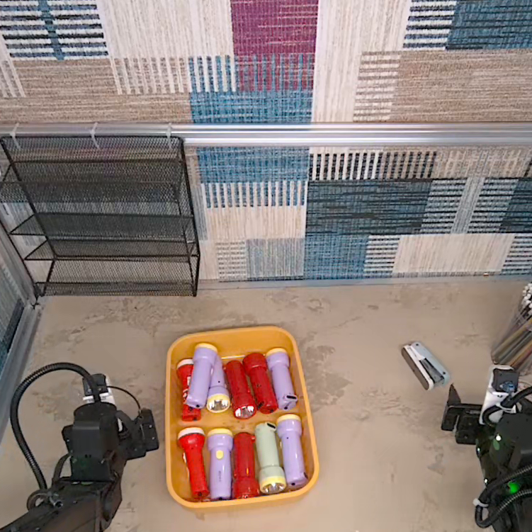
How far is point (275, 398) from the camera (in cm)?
99.9
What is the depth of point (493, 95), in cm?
92.9
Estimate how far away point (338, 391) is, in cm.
104.6
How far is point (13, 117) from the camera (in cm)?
94.0
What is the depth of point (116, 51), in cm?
85.2
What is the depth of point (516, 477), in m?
0.715
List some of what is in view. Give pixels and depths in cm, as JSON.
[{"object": "black mesh shelf rack", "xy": [92, 216], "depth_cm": 111.3}]
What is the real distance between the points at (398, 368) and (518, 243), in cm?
41.8
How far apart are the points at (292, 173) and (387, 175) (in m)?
0.189
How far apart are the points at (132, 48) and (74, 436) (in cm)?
60.7
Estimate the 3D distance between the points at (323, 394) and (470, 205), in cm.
50.4
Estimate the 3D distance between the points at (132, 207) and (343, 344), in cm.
52.3
